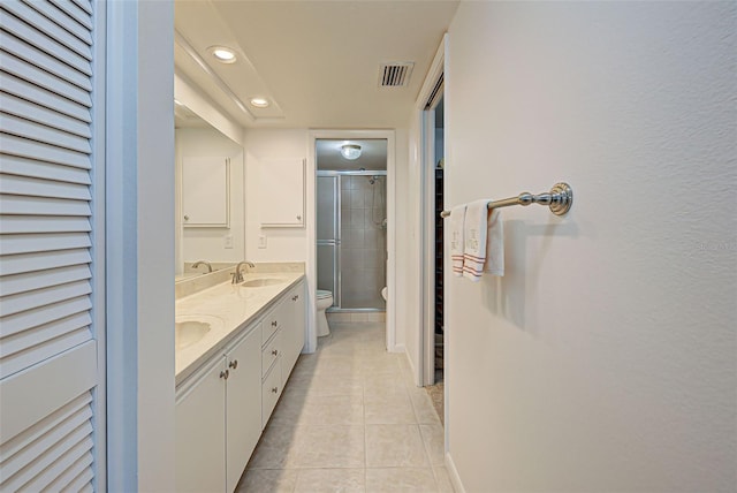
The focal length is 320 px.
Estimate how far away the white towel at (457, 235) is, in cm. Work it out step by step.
Opposite edges: (458, 205), (455, 274)
True span ≈ 24.0 cm
Apparent span = sqrt((458 - 455)^2 + (274 - 205)^2) = 69 px
Depth = focal length * true span / apparent span = 320 * 24.0 / 69 = 111.3 cm
